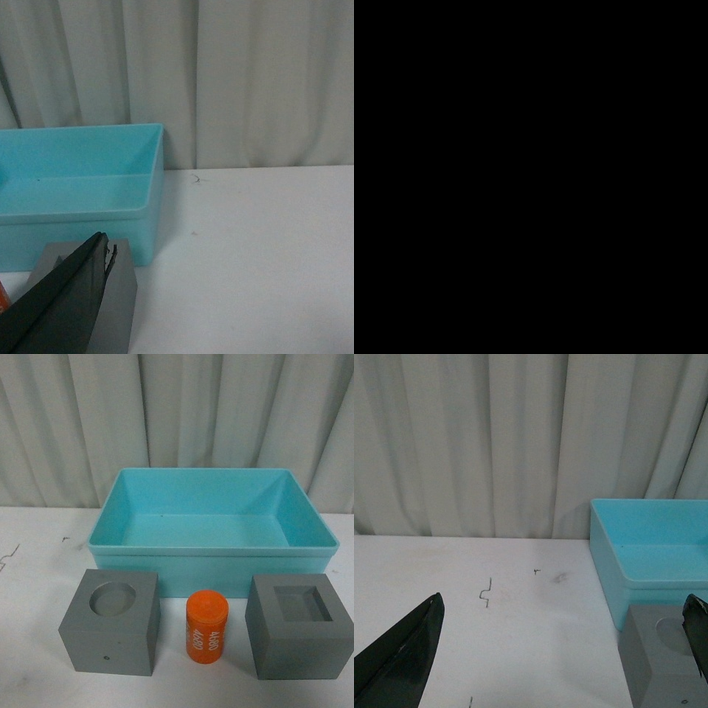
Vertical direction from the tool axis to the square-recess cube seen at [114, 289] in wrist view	down
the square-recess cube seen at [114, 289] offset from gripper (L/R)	left: 8.8 cm
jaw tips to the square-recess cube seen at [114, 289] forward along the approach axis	12.5 cm
